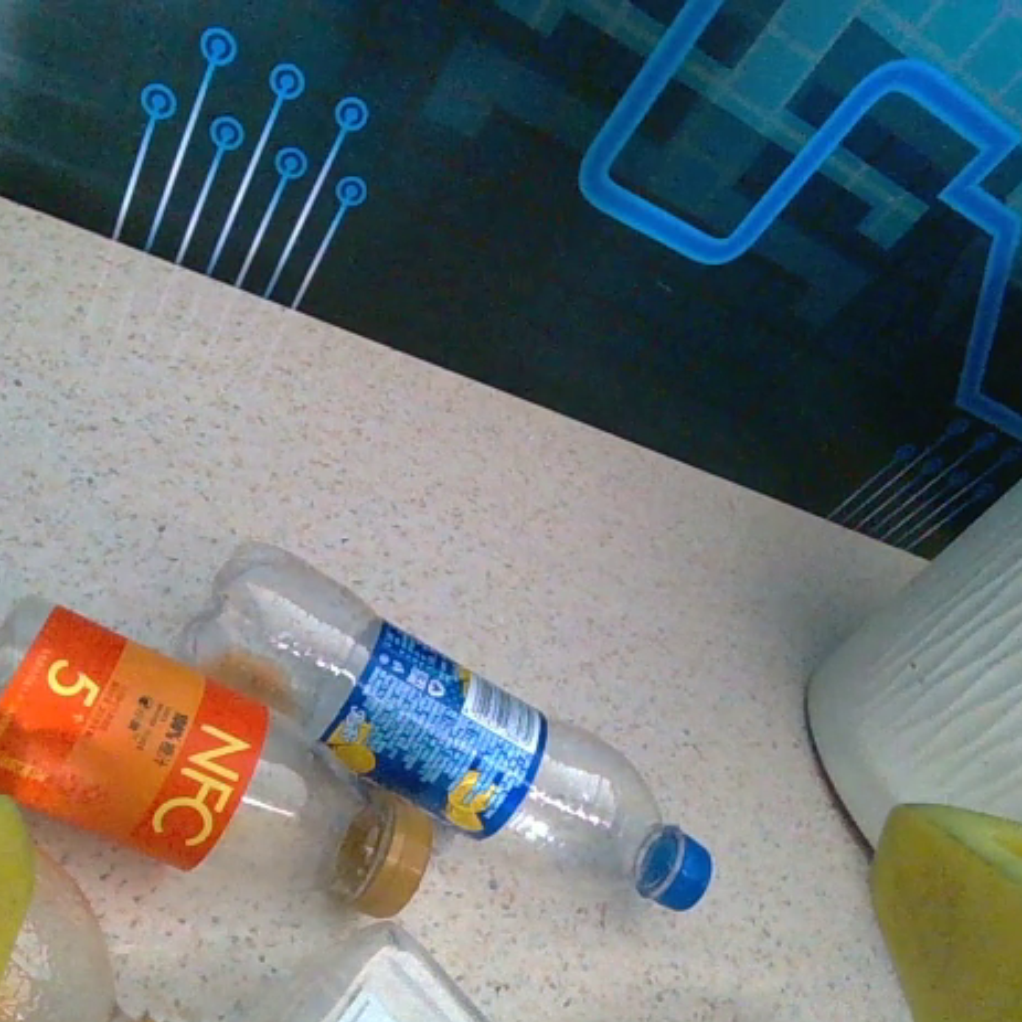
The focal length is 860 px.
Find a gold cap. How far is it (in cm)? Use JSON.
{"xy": [385, 848], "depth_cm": 29.0}
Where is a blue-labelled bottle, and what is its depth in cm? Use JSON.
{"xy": [283, 634], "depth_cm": 31.0}
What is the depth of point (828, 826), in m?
0.482
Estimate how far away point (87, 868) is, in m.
0.276
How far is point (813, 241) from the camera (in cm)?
54.7
